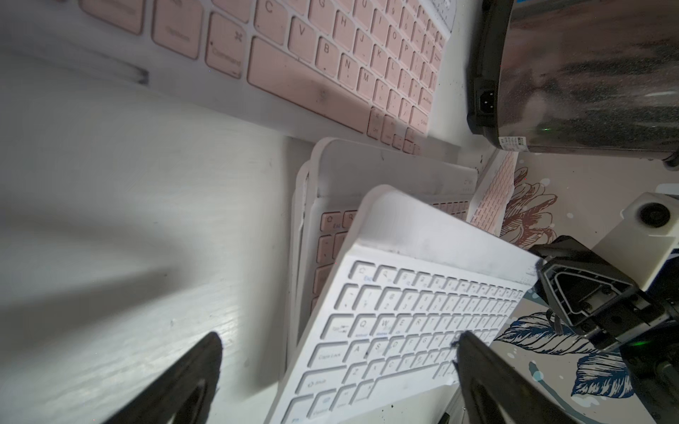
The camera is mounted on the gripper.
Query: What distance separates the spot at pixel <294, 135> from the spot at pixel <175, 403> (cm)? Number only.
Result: 10.8
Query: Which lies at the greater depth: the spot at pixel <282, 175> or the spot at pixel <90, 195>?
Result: spot at pixel <282, 175>
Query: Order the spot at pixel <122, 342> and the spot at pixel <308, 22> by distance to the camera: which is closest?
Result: spot at pixel <122, 342>
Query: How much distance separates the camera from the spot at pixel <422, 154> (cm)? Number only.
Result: 22.6
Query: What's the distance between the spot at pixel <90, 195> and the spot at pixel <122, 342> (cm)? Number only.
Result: 5.5
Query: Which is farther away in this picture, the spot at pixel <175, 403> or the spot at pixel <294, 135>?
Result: spot at pixel <294, 135>
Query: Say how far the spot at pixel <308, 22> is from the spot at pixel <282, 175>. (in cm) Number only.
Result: 7.2
